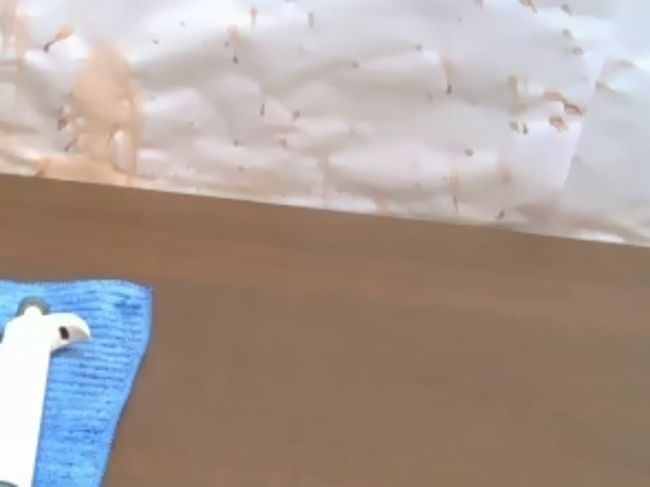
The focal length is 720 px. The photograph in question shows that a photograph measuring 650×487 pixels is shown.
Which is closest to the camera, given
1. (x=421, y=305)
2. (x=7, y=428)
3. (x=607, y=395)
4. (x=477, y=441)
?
(x=7, y=428)

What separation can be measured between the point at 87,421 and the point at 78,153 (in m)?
0.32

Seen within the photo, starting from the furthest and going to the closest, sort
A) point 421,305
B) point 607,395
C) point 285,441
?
point 421,305 → point 607,395 → point 285,441

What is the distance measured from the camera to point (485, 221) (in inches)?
25.87

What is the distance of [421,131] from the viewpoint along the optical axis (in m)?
0.62

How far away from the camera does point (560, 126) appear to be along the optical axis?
62.9cm

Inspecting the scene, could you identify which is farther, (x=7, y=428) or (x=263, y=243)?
(x=263, y=243)

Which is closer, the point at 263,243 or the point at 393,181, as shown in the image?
the point at 263,243

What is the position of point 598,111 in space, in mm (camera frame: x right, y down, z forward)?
(212, -104, 628)

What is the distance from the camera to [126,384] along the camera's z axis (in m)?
0.37

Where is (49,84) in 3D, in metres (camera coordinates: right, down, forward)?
(-0.228, -0.133, 0.568)

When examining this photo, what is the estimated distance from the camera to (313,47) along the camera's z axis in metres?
0.58

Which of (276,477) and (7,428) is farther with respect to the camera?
(276,477)

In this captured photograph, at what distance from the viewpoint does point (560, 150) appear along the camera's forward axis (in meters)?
0.64

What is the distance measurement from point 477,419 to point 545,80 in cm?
31.3

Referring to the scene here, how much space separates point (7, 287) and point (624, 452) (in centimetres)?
36.9

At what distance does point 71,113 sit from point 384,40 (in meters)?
0.26

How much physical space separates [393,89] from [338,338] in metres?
0.24

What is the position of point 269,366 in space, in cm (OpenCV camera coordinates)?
(-3.3, 7.2, 41.9)

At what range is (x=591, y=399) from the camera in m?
0.45

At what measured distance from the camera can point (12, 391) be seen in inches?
12.78

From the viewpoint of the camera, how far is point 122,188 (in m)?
0.60

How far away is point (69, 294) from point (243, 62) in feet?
0.82
